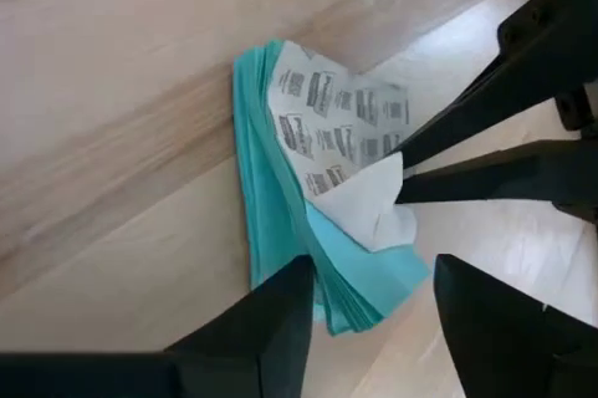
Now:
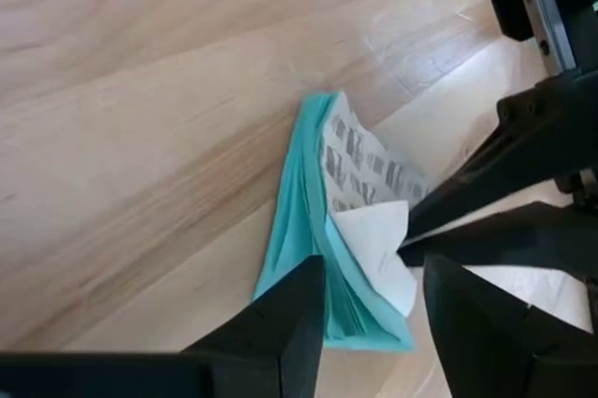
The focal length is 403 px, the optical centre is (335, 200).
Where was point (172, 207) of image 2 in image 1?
[130, 147]
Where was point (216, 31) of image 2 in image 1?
out of view
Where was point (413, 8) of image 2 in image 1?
out of view
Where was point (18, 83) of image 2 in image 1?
out of view
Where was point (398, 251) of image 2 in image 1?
[394, 205]
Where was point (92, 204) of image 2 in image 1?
[31, 139]
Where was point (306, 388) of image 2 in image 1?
on the gripper
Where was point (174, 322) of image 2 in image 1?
[139, 276]
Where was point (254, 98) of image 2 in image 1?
[223, 31]
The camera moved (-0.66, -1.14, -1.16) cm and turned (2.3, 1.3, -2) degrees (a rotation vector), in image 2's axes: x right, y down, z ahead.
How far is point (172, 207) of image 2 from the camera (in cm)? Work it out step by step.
Match in image 1: (130, 147)
Lens distortion: small
Corrected for the turn = (130, 147) rotated by (-2.3, -1.3, 2) degrees = (121, 156)
Shift in x = 121 - 172 = -51 px
Pixels from centre = 121 - 335 = -214 px
Depth = (focal length * move right - pixels from centre * move ahead) / shift = (403 * (-0.66) - (-214) * (-1.16)) / (-51) = (-265.98 - 248.24) / (-51) = -514.22 / (-51) = 10.1 cm
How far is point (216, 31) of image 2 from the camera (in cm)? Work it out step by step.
Match in image 1: out of view, so can't triangulate
Depth: about 11.0 cm
